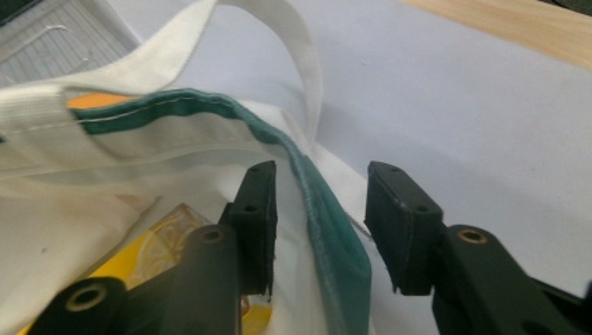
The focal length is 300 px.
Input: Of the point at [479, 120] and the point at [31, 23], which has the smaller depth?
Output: point at [479, 120]
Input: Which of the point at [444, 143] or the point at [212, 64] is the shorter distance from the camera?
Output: point at [444, 143]
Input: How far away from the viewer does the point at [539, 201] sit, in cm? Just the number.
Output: 15.1
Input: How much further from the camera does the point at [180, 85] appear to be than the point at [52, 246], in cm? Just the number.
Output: 8.2
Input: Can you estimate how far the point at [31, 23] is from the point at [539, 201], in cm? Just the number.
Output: 51.5
